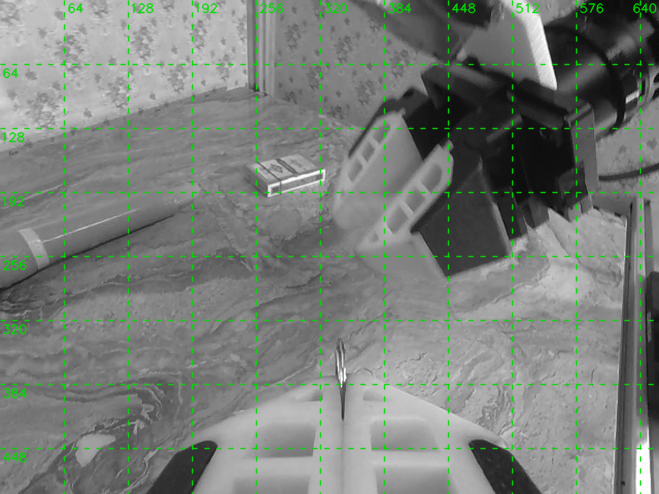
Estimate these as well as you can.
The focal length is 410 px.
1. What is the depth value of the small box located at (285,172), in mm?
510 mm.
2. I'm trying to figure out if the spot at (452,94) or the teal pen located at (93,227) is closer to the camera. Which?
The spot at (452,94).
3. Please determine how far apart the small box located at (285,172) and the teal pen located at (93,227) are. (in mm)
226 mm.
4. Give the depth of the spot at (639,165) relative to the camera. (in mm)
581 mm.
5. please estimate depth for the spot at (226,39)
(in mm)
763 mm.
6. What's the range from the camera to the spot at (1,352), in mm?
293 mm.
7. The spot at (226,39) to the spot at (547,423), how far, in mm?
792 mm.
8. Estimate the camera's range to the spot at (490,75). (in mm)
177 mm.
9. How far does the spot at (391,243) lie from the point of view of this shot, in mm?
172 mm.
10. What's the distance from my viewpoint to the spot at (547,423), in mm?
294 mm.
